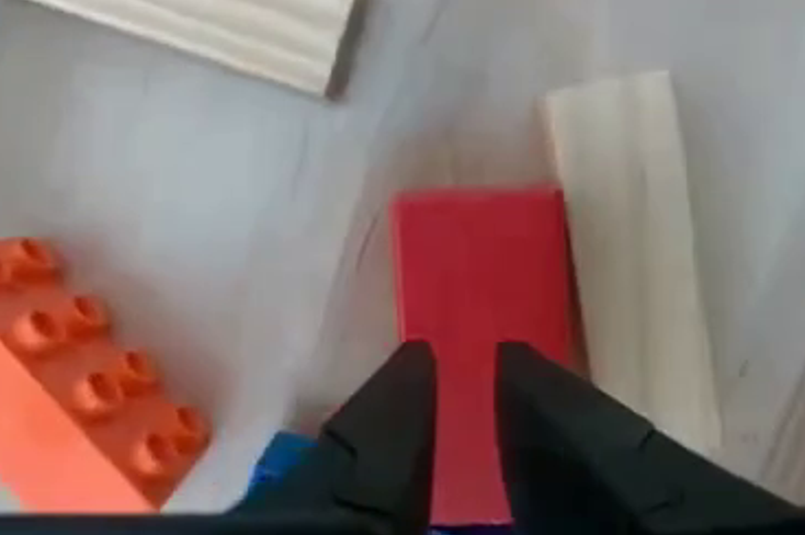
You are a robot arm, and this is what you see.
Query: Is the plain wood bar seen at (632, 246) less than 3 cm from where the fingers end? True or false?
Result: False
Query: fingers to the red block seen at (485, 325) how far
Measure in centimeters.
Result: About 1.5 cm
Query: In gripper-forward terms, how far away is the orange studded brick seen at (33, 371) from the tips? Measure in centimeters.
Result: About 1.9 cm
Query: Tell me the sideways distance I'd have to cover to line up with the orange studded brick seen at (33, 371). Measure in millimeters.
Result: Left by 77 mm
